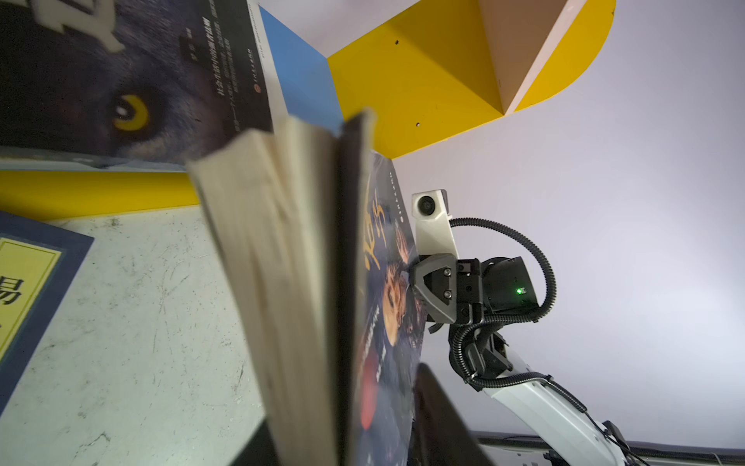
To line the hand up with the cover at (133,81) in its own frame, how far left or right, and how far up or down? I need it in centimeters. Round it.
11 cm left; 9 cm up
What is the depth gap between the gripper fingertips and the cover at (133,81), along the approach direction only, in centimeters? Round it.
9 cm
